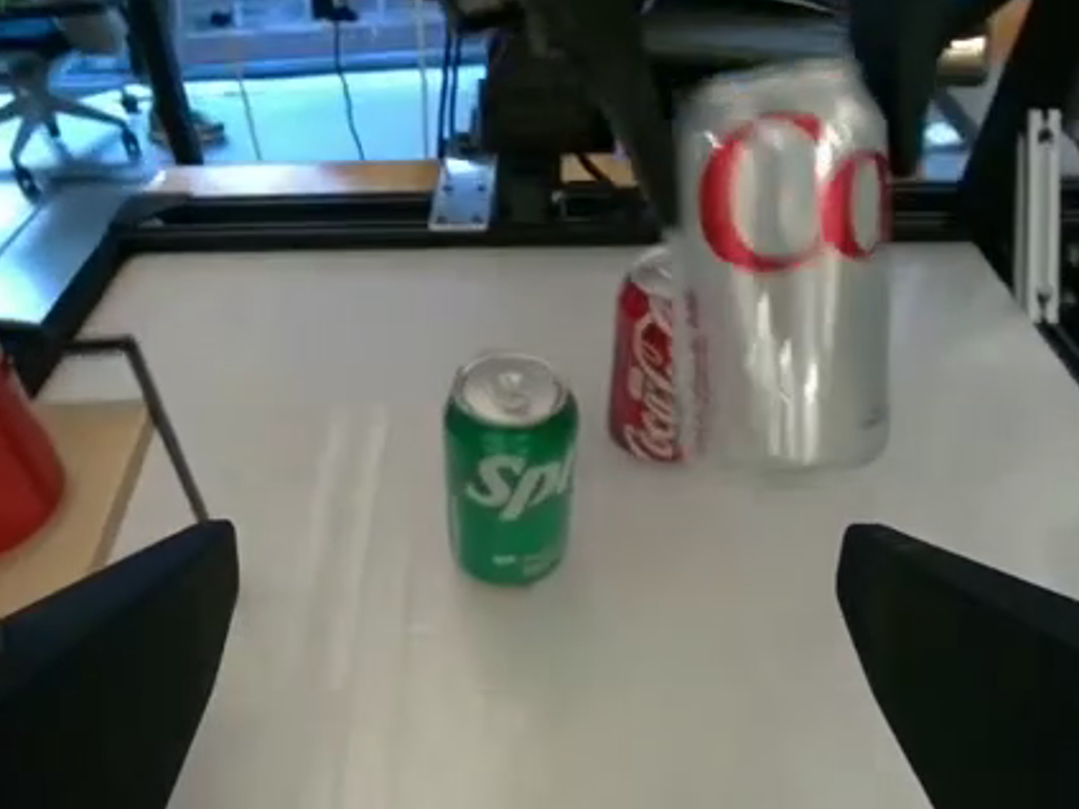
Q: Estimate the green can at [510, 410]'s real width, not how big it looks in the image. Reply in plain English.
A: About 5.9 cm across.
Q: Which is farther away in this picture, the red-sided can at [645, 410] or the green can at [510, 410]? Reply in plain English.
A: The red-sided can is deeper.
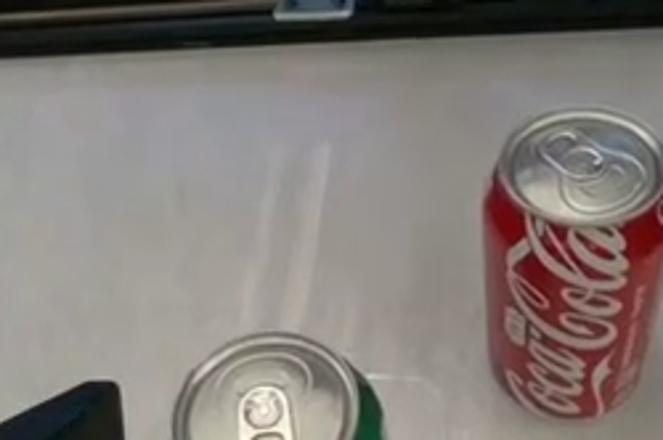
Q: Estimate the red can at [582, 192]'s real width, not how big it looks in the image. Reply in plain English.
A: About 5.9 cm across.
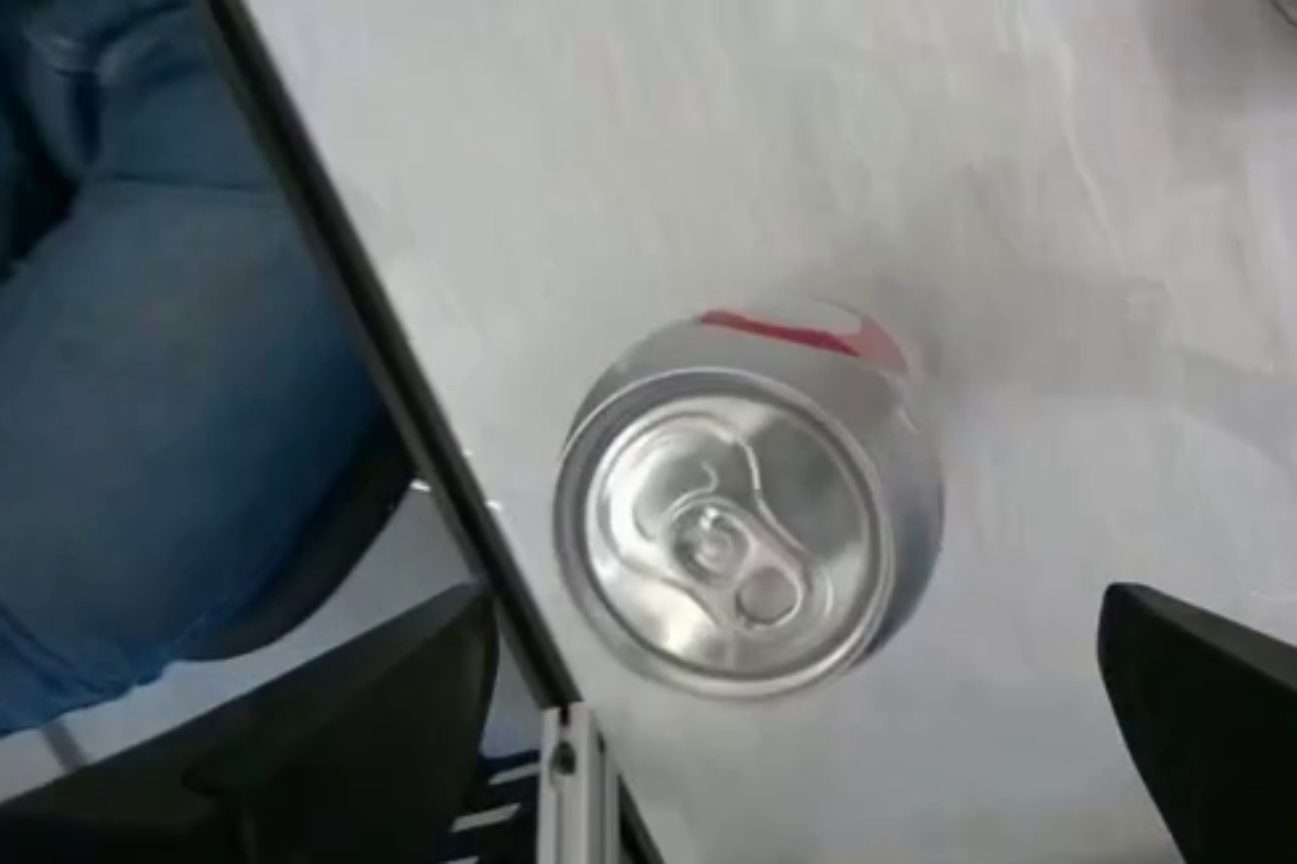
Q: Estimate the silver can at [748, 482]'s real width, not how big it looks in the image. Reply in plain English.
A: About 6.2 cm across.
